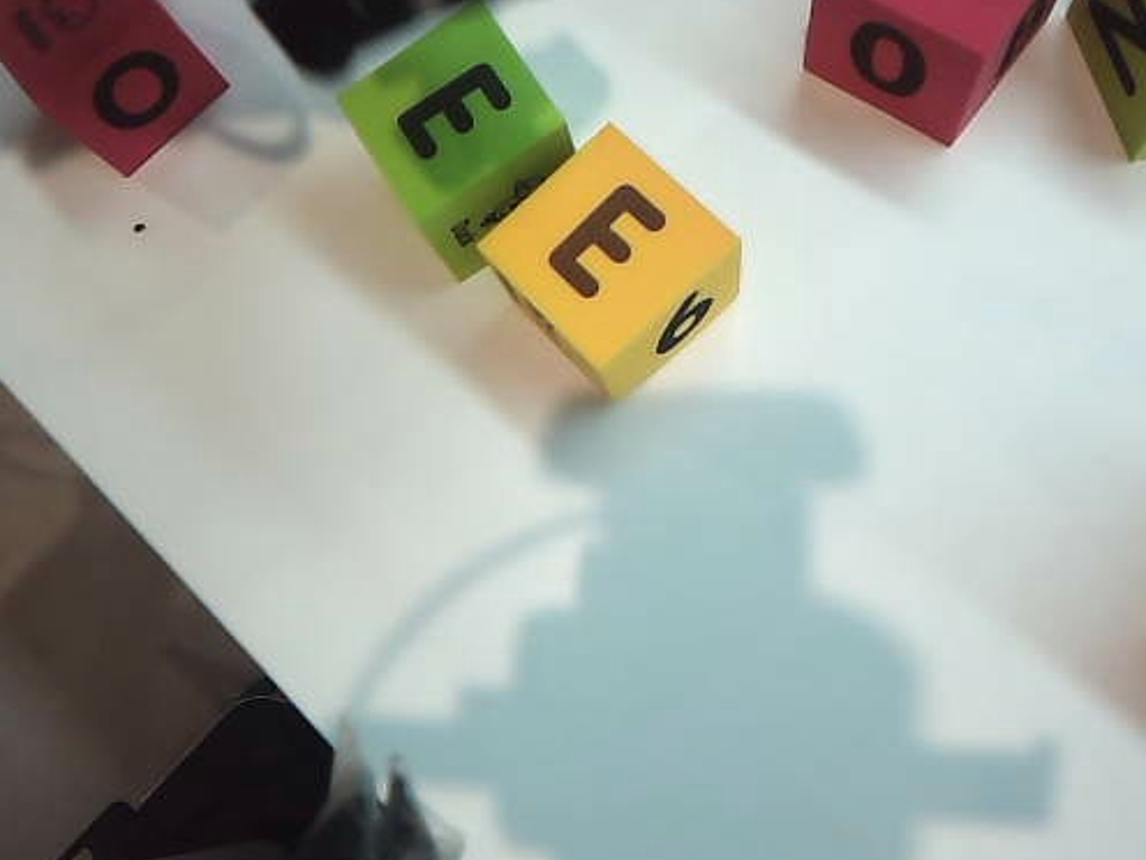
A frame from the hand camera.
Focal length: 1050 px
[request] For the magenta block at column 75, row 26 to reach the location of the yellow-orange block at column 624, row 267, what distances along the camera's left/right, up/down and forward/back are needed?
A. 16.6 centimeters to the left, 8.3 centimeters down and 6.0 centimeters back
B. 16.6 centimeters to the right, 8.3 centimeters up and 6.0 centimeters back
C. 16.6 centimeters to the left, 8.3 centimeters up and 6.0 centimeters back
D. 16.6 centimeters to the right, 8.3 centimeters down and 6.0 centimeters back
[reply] D.
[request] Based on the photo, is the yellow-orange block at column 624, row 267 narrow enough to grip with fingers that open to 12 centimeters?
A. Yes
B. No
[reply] A.
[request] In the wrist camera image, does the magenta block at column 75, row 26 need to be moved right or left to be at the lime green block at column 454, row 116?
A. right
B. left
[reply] A.
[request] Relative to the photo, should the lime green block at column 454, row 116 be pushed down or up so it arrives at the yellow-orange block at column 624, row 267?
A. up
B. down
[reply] B.
